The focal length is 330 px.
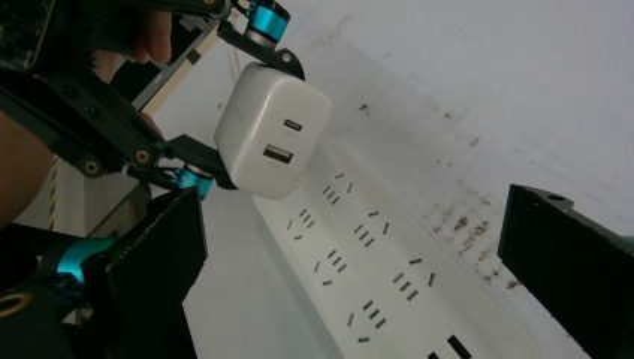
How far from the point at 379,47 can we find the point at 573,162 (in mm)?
194

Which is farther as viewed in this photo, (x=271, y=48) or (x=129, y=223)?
(x=129, y=223)

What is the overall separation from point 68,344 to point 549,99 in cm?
26.9

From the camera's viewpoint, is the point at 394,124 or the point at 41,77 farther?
the point at 394,124

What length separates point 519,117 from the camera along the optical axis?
22.3 centimetres

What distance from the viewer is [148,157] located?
0.14m

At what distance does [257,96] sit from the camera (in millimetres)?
123

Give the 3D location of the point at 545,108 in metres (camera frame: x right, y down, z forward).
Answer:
(0.154, -0.047, 0.217)

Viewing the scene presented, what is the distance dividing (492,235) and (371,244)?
7.6 cm

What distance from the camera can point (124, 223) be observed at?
185.5cm

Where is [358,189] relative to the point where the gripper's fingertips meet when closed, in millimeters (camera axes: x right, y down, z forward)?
(21, 1, 121)

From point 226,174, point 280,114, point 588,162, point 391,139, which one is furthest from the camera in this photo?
point 391,139

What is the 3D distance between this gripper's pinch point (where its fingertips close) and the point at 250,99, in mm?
55

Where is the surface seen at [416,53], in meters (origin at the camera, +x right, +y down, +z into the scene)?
(0.089, -0.113, 0.290)

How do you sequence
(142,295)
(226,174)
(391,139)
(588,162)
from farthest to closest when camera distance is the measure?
(391,139)
(588,162)
(226,174)
(142,295)

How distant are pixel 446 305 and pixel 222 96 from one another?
0.36m

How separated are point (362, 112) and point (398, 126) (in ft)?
0.13

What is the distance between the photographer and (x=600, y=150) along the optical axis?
0.631ft

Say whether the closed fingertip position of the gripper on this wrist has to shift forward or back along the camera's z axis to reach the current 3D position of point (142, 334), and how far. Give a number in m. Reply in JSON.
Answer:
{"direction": "back", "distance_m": 0.046}

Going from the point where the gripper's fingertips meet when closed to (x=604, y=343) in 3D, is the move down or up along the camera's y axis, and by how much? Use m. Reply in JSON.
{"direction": "down", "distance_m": 0.027}

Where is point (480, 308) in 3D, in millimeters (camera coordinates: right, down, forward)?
(86, 68, 168)

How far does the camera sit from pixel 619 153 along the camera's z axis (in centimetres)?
18.7

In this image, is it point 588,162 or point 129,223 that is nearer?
point 588,162

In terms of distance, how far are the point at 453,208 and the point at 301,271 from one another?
11.5 cm

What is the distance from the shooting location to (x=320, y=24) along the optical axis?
0.38 meters

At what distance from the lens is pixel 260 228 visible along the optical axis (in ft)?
1.00

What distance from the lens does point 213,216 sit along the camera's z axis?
1.131 feet
